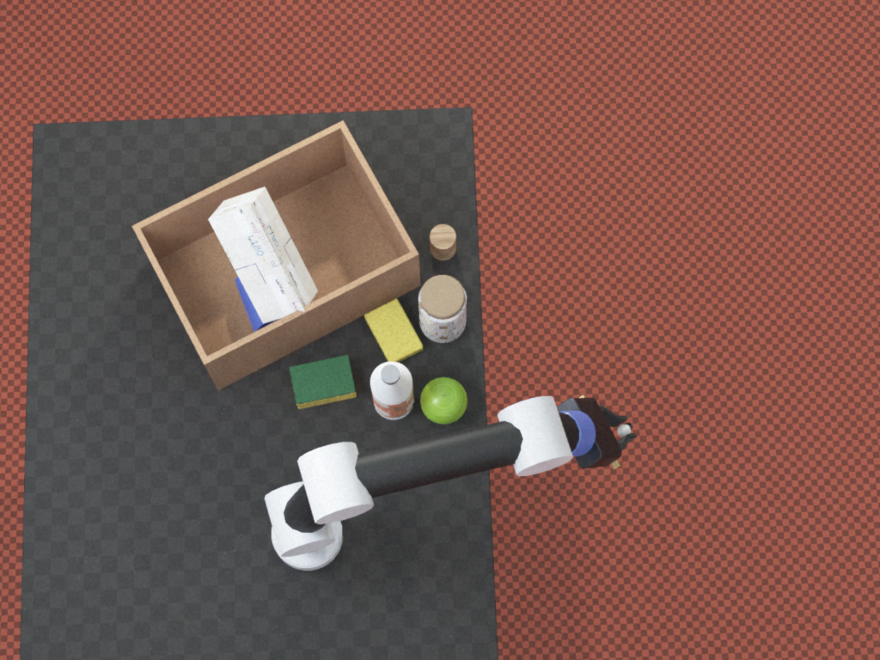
Looking at this photo, is the box @ (263, 254) or the point at (493, 479) farther from where the picture was taken?
the point at (493, 479)
I'm trying to figure out if the point at (687, 545) or the sponge @ (322, 381) is closer to the camera. Which?
the sponge @ (322, 381)
camera to the point at (408, 406) distance pls
Use metres.
2.86 metres
Please report the distance between the lens and the bottle @ (392, 390). Use metres.
2.76 metres
distance from camera to the point at (176, 256)? Use metres.
2.98 metres
Depth of the point at (313, 170) from the viewer? Use metres.
2.96 metres
Guess how far the point at (381, 210) is from the lens. Use metres.
2.88 metres
